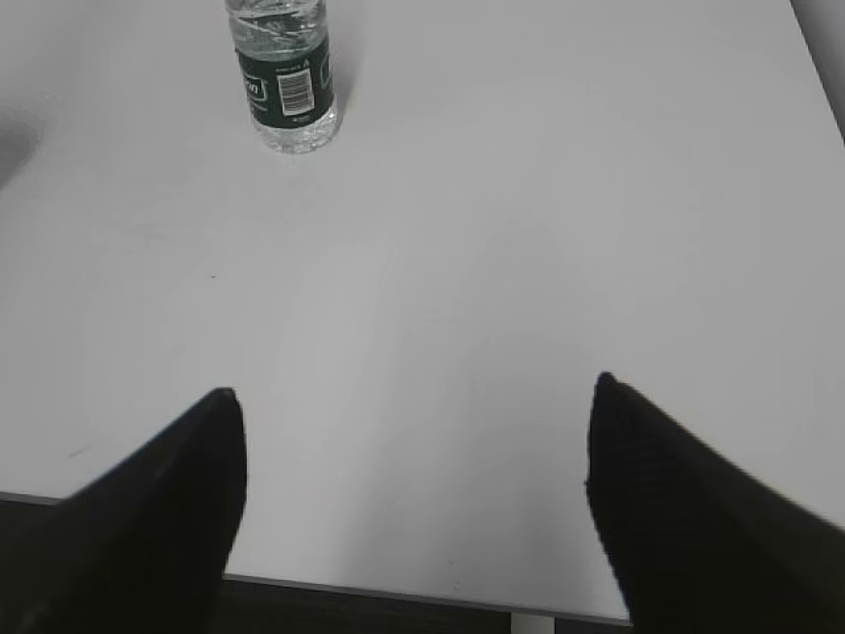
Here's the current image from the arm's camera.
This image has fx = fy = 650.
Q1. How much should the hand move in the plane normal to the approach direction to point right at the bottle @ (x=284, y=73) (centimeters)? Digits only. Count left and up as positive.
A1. [7.6, 3.1]

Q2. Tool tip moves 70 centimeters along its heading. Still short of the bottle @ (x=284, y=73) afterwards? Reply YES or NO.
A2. NO

